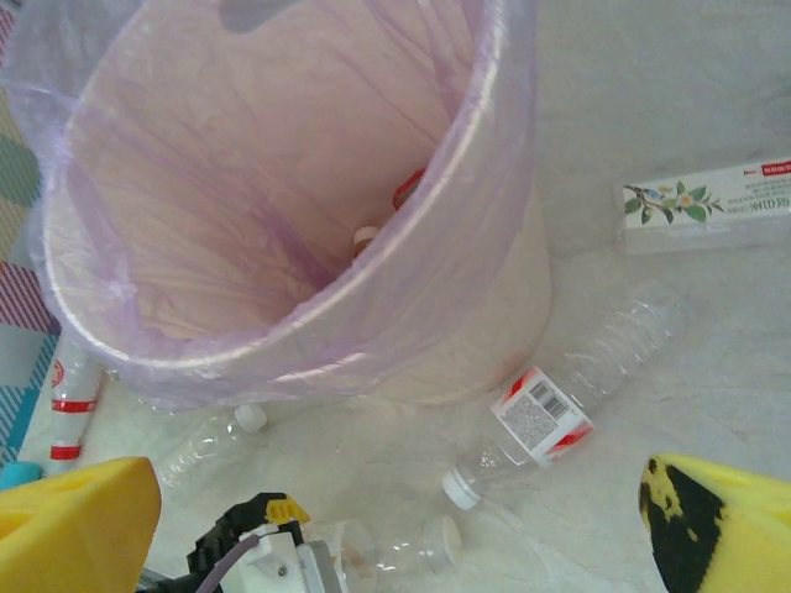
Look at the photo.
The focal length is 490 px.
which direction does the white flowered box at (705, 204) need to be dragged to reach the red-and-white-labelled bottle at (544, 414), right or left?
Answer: left
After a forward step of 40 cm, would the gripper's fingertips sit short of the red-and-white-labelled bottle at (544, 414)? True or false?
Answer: false
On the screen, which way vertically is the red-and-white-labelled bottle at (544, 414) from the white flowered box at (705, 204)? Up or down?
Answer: down
